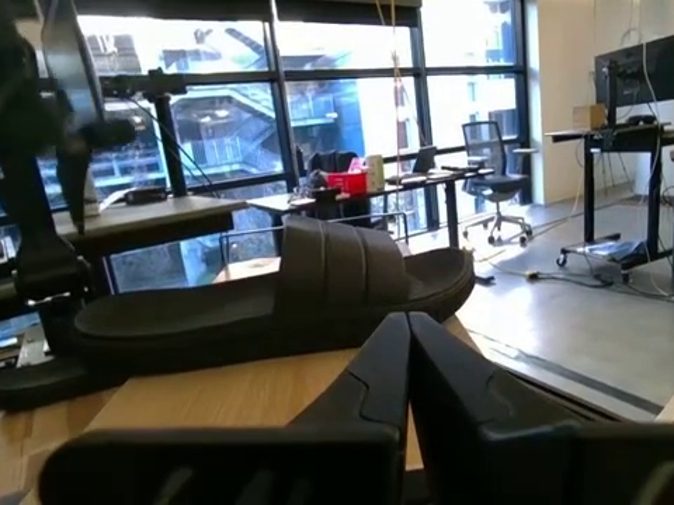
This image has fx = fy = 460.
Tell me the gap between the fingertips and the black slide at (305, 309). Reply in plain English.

About 5.8 in straight-line.

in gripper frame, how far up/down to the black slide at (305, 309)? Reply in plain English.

It's 2.4 in down in the gripper's frame.

